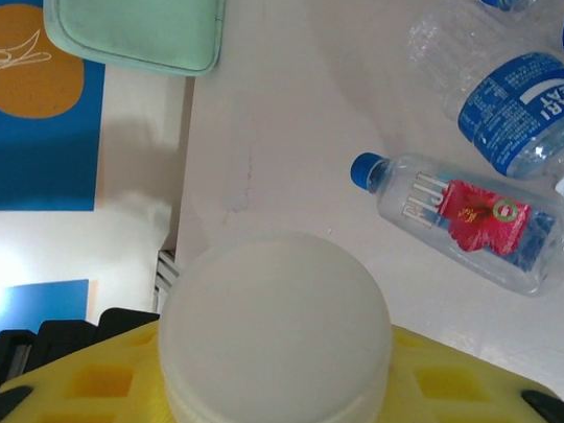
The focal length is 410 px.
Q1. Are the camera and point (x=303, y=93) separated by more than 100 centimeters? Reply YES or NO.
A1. NO

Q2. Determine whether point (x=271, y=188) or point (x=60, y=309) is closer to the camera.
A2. point (x=271, y=188)

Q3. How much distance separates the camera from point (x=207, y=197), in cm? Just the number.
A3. 63.6

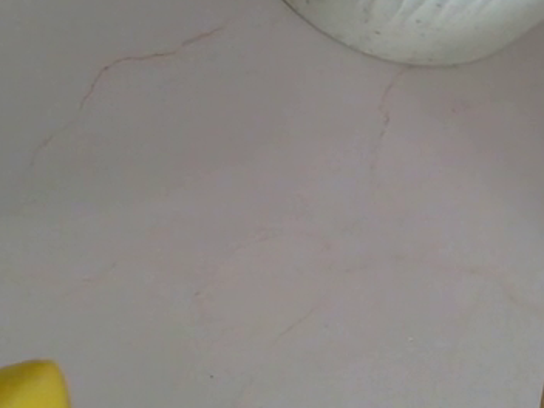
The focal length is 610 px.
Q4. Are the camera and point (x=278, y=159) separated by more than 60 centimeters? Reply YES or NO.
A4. NO

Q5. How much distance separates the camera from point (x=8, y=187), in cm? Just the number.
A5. 29.9

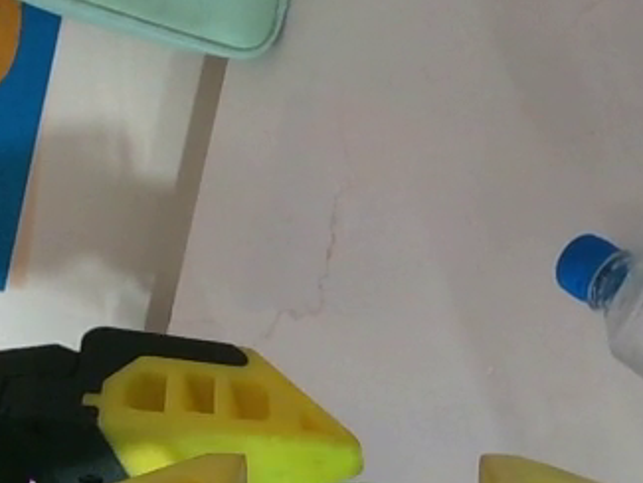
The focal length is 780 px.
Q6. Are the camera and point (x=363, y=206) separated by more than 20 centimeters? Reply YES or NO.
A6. YES

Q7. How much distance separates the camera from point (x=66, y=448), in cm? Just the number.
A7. 17.8

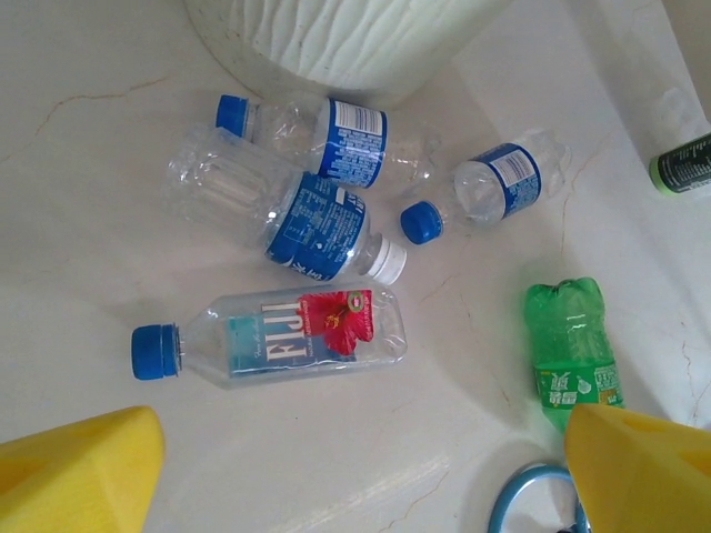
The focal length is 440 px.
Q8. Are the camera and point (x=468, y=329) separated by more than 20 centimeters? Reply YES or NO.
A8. YES

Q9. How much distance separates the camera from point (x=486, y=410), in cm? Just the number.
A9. 35.3

